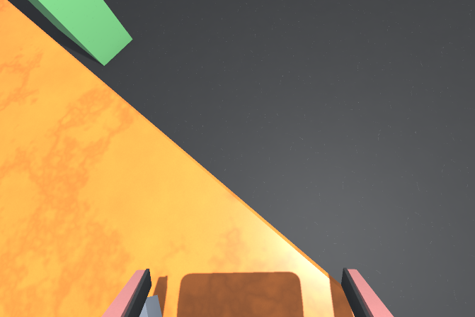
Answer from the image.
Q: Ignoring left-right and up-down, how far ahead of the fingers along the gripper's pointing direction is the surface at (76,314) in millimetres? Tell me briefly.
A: 25 millimeters forward.
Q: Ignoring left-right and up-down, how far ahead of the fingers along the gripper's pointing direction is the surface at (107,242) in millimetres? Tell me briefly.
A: 55 millimeters forward.
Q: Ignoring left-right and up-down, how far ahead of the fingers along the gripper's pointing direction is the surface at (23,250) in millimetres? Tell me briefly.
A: 61 millimeters forward.
